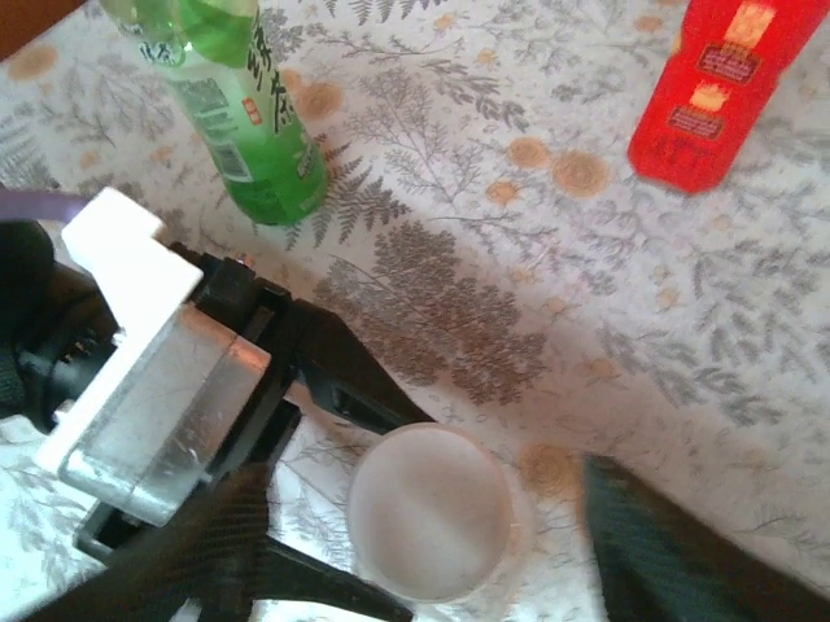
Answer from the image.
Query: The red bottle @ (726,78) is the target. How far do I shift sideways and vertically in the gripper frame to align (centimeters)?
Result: 15.7 cm to the right and 6.5 cm up
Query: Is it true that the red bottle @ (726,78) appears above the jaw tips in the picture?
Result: yes
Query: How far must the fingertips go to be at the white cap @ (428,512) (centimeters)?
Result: 2.1 cm
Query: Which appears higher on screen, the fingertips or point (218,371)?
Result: point (218,371)
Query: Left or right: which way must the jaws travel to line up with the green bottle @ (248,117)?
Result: left
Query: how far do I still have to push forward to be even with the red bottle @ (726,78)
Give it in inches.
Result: 8.4 in
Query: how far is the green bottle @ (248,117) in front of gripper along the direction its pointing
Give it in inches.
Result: 8.7 in
